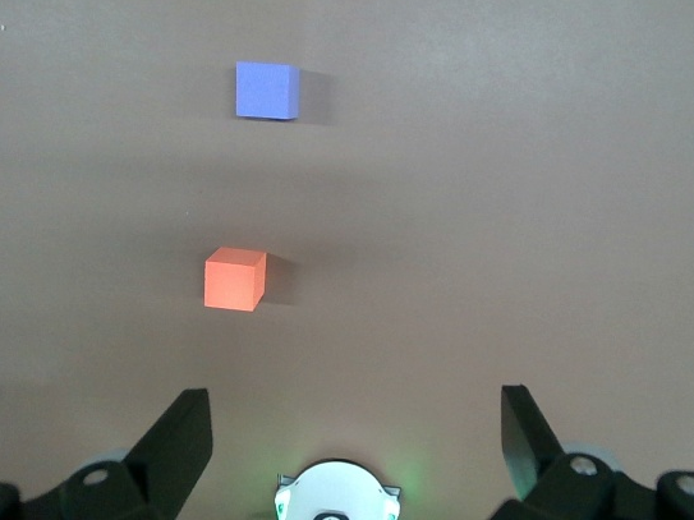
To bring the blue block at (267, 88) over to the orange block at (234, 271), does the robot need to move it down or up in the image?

Down.

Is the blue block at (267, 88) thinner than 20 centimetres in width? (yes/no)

Yes.

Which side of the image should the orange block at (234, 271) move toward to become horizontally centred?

Right.

